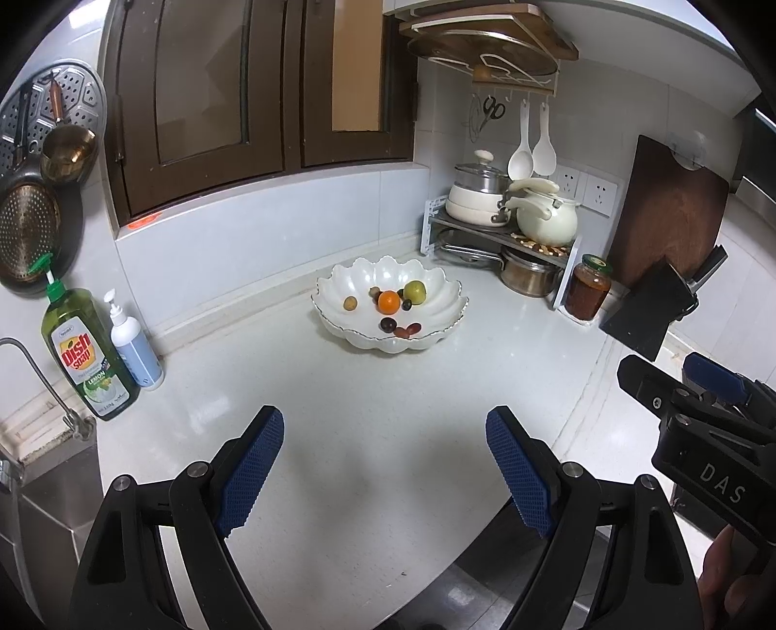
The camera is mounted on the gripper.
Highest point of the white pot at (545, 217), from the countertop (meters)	0.271
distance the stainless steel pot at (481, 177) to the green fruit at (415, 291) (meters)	0.339
